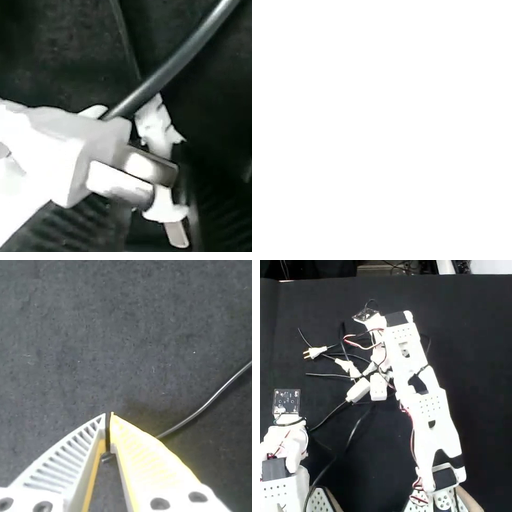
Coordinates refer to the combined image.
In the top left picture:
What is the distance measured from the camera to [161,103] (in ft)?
0.40

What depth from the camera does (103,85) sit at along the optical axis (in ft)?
0.40

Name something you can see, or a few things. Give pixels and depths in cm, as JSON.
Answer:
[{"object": "white plug", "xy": [45, 145], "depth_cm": 9.9}]

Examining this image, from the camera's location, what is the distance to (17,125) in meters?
0.10

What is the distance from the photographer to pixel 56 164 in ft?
0.33

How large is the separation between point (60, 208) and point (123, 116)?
0.03 metres

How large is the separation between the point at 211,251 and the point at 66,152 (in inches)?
1.52

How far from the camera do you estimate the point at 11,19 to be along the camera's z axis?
115 mm

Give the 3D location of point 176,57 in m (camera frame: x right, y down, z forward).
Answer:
(0.013, -0.018, 0.110)

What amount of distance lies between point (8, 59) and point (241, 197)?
7.4cm

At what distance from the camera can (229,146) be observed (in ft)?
0.41

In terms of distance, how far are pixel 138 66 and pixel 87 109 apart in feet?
0.07

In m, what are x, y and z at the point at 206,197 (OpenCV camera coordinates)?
(0.020, 0.018, 0.106)

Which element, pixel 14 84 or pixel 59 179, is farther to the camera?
pixel 14 84

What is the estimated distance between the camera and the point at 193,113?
0.12 metres

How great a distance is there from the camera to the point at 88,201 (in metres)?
0.11
